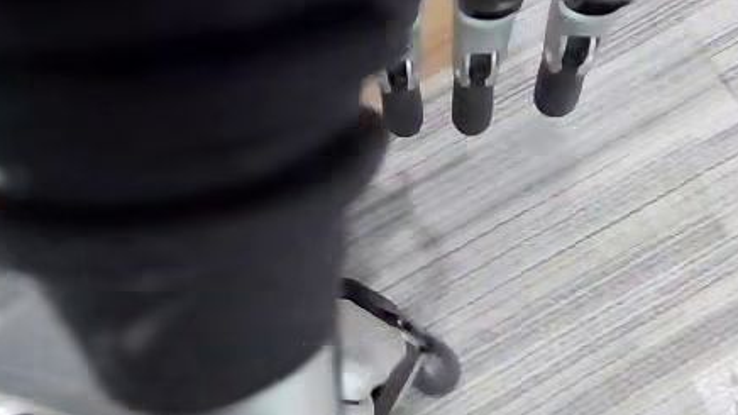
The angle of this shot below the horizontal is 80 deg.
